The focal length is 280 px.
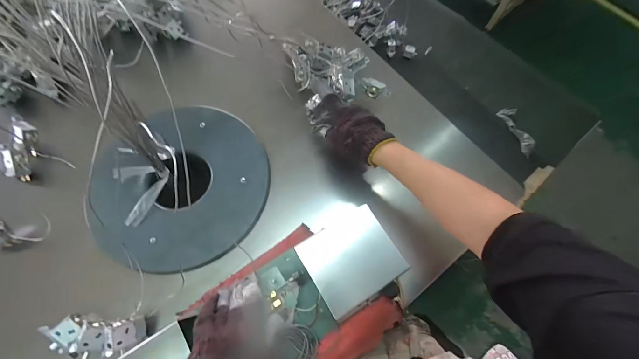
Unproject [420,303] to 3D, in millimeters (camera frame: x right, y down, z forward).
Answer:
(476, 583, 1332)

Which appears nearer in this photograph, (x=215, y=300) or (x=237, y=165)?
(x=215, y=300)

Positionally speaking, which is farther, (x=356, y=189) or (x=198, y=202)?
(x=356, y=189)

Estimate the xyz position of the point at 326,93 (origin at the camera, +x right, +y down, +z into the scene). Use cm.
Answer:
(1.2, -14.6, 48.3)

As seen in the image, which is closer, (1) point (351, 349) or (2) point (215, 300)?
(2) point (215, 300)

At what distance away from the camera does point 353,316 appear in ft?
1.419

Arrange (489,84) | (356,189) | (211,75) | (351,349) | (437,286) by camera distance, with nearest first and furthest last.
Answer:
(351,349)
(356,189)
(211,75)
(489,84)
(437,286)

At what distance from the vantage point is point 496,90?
1005 millimetres

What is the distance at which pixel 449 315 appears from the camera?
127.7cm

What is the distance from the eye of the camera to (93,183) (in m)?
0.475

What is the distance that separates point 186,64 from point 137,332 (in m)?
0.599

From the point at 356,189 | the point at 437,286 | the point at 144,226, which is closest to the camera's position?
the point at 144,226

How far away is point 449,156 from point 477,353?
104.7 centimetres

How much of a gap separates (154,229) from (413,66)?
3.318 ft

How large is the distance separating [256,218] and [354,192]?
19.8cm

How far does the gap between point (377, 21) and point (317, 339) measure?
1010mm

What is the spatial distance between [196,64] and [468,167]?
69.9cm

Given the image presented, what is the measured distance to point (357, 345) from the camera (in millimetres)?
413

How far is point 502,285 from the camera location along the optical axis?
330 mm

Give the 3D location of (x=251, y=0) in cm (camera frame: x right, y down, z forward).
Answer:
(-16.6, -43.6, 68.9)

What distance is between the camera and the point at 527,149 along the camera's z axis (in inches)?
33.90

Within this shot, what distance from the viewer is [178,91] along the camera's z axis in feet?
2.425

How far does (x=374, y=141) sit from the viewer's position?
0.413m
